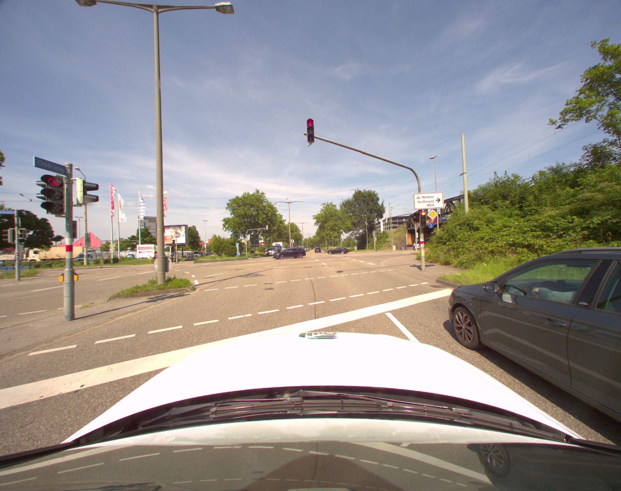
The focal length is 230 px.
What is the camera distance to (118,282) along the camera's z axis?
39.0ft

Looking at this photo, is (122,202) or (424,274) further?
(122,202)

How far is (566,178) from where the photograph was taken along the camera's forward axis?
1478cm

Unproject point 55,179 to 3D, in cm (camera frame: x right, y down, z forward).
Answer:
(-549, -134, 491)

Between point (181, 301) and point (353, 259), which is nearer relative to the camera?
point (181, 301)

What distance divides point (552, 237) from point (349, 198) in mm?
64553

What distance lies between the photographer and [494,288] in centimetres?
293

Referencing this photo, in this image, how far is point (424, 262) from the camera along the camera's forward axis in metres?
16.7

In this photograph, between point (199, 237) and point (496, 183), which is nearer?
point (496, 183)

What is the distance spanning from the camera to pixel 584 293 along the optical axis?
197cm

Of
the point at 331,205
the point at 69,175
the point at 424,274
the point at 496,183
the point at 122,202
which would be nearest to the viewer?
the point at 69,175

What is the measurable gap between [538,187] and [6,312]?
2456cm

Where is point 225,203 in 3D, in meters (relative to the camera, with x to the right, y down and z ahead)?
(-17.57, -7.83, 45.90)

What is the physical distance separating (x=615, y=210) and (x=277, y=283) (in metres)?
12.1

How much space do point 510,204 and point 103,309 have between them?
22118 millimetres

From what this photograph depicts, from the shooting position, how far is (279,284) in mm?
9384

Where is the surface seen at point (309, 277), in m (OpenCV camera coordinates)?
(-0.24, 1.56, 11.07)

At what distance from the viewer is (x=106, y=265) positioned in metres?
26.8

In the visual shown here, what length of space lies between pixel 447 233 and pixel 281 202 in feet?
106

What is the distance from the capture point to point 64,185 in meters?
4.96

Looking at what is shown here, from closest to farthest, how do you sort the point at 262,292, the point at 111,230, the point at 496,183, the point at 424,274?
the point at 262,292, the point at 424,274, the point at 496,183, the point at 111,230

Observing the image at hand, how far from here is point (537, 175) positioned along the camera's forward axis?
57.0ft

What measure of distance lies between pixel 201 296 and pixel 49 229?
4746 centimetres
